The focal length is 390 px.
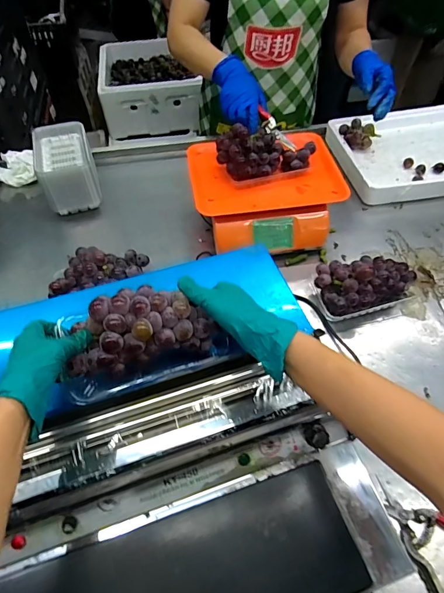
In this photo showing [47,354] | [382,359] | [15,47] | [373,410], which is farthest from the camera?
[15,47]

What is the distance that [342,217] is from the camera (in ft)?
3.099

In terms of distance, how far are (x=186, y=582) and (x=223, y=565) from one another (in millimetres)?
40

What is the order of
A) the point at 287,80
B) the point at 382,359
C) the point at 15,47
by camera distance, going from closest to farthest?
the point at 382,359 → the point at 287,80 → the point at 15,47

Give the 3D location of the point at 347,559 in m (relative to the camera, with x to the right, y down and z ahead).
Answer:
(0.131, 0.274, 0.402)

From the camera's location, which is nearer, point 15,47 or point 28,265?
point 28,265

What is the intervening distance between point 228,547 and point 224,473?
7.2 cm

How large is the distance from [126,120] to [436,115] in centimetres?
119.1

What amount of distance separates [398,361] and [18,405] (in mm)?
594

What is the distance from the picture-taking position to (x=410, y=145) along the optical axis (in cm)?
108.7

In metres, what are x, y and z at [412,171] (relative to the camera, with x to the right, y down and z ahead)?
(0.497, -0.326, 1.008)

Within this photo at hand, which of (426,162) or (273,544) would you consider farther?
(426,162)

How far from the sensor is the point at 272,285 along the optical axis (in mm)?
558

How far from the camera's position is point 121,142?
172.7 centimetres

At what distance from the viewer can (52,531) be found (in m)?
0.411

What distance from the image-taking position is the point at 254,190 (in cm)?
77.7

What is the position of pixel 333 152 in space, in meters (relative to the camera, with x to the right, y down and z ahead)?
(0.307, -0.396, 1.060)

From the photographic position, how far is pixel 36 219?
915mm

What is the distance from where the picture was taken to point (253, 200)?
0.763 meters

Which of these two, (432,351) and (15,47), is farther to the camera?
(15,47)

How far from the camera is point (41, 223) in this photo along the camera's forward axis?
0.907 m

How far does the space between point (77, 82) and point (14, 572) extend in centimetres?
240.8

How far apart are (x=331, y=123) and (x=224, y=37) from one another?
1.205ft
